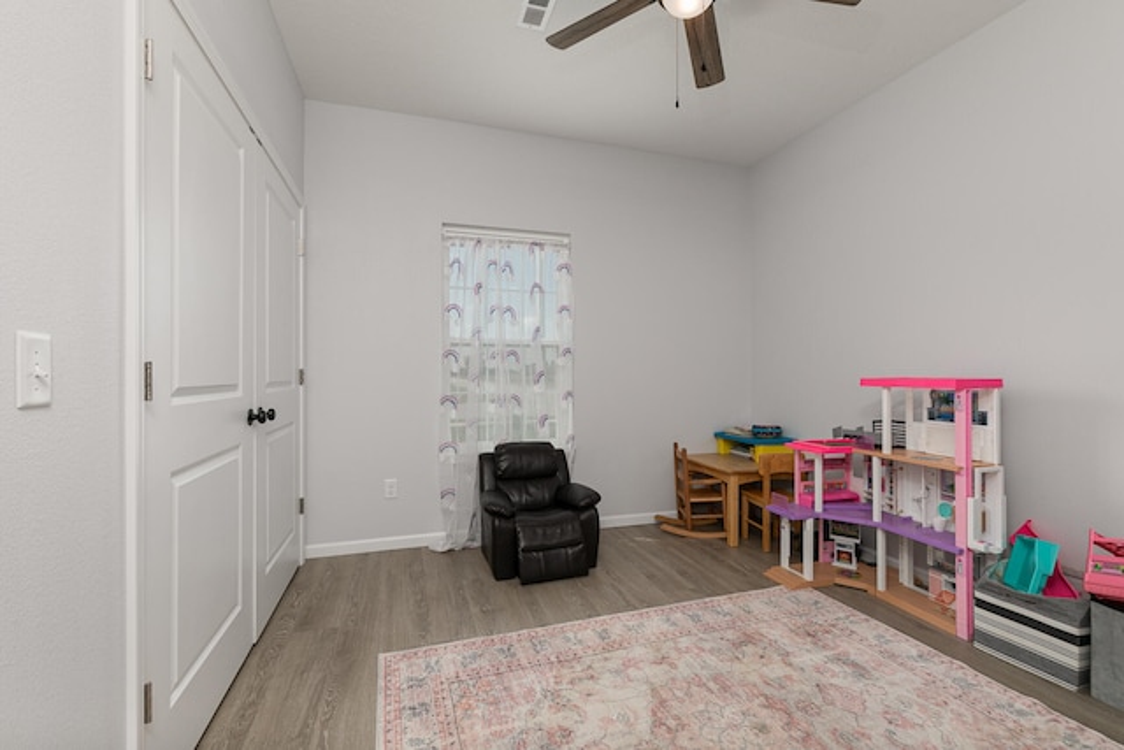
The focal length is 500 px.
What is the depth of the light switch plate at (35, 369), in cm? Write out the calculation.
Opposite edges: (33, 332), (33, 408)
Real size ≈ 13.4 cm
Apparent size = 408 - 332 = 76 px
Distance from the camera = focal length · real size / apparent size = 500 · 13.4 / 76 = 88.2 cm
